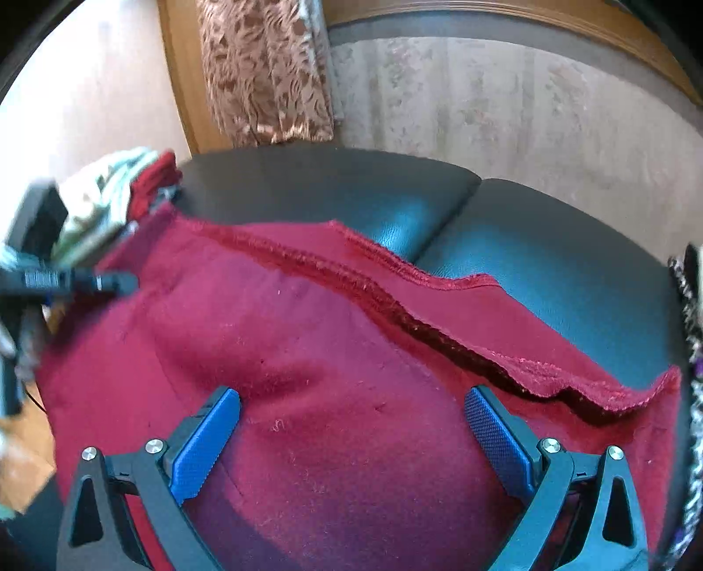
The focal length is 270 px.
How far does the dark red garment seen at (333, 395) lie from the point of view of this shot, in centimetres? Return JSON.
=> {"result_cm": 11}
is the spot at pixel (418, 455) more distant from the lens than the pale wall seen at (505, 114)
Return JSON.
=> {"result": false}
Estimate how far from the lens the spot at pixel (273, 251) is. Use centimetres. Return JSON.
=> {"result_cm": 18}
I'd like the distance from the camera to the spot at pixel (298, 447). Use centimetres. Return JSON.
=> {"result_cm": 10}
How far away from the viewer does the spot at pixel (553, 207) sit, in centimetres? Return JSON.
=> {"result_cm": 26}
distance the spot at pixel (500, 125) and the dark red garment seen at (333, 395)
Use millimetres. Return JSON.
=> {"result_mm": 555}
